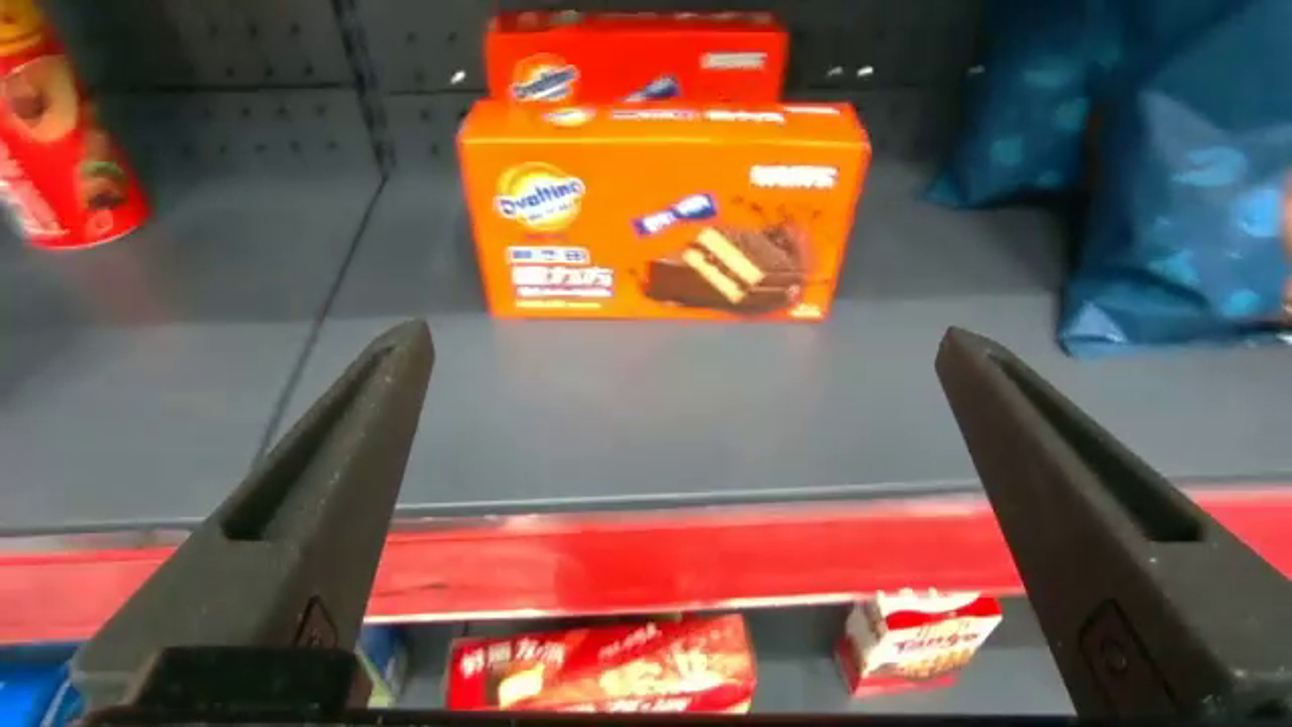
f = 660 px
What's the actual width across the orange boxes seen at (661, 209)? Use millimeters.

102 mm

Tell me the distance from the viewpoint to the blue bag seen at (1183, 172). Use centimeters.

30.3 cm

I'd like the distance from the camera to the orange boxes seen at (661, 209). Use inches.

11.8 in

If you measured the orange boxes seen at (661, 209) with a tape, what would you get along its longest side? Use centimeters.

17.2 cm

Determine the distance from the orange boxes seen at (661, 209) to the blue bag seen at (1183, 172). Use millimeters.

240 mm

